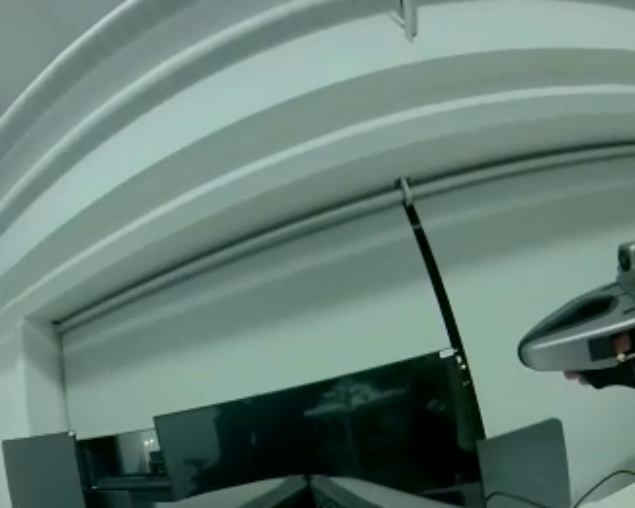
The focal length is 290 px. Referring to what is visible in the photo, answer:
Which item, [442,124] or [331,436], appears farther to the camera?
[442,124]

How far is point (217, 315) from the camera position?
103.8 cm

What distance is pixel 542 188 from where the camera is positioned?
3.134 ft

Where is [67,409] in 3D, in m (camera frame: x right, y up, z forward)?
(-1.261, -0.703, 1.052)

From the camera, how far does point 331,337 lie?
922 millimetres

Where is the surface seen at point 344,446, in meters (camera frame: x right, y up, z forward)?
(0.050, -0.320, 0.425)

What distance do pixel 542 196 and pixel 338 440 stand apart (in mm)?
1066

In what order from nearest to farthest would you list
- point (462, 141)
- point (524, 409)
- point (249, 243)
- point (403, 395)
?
point (403, 395), point (524, 409), point (462, 141), point (249, 243)

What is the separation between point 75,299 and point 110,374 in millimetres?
380

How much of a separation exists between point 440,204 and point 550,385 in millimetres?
692

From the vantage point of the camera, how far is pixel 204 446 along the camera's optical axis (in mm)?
474

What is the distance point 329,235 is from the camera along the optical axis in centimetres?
105.1

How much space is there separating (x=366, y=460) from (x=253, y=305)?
705 mm

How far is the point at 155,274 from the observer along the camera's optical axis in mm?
1136

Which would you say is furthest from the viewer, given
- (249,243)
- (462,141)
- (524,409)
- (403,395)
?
(249,243)

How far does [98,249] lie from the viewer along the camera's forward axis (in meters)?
1.039

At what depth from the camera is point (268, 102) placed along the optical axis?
89.8 cm

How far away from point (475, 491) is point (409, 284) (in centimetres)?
64.4

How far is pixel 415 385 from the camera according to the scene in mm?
435

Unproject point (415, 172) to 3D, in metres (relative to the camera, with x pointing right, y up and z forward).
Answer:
(0.325, 0.280, 0.998)

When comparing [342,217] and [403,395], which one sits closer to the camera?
[403,395]

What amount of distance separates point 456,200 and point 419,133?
271mm
